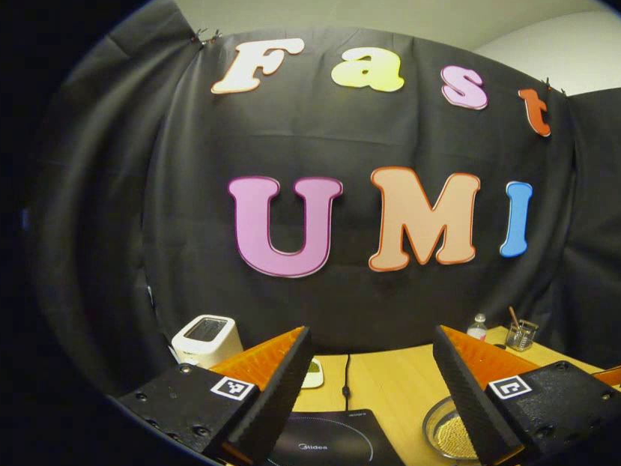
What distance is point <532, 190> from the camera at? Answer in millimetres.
541 millimetres
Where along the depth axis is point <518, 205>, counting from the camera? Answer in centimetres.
54.6 centimetres
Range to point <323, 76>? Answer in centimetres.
56.2 centimetres
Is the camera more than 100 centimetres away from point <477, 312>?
No
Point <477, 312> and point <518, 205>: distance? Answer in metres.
0.448 metres
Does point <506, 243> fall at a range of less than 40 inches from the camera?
Yes
